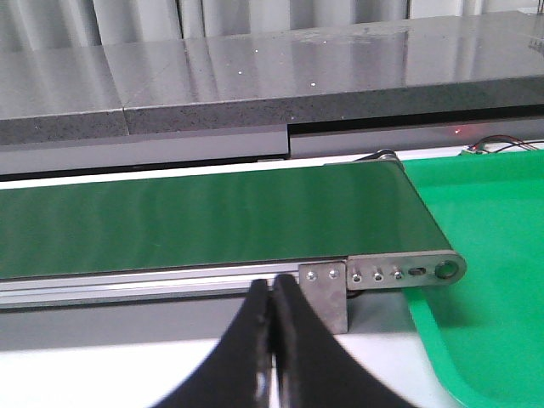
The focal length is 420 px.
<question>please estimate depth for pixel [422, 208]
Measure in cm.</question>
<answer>34.0 centimetres</answer>
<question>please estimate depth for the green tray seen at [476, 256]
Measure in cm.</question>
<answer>38.5 centimetres</answer>
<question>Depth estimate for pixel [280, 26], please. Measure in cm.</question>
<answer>112.9 centimetres</answer>
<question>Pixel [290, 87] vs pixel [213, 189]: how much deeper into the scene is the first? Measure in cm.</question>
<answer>20.2 centimetres</answer>
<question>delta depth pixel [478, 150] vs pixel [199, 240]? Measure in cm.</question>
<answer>24.8 centimetres</answer>
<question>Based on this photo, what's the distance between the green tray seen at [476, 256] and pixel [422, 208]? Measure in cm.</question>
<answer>9.1 centimetres</answer>
